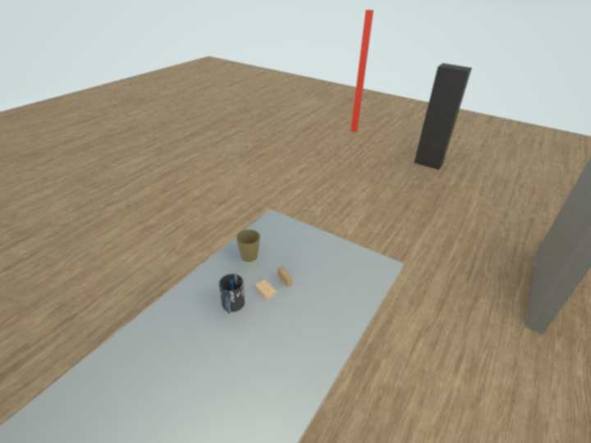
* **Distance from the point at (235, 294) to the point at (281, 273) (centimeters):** 19.2 cm
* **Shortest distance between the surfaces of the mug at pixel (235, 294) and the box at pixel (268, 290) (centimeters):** 5.1 cm
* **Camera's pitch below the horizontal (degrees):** 37 degrees
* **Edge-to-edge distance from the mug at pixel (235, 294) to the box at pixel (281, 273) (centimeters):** 14.1 cm
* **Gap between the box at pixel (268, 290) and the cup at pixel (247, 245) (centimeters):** 10.8 cm
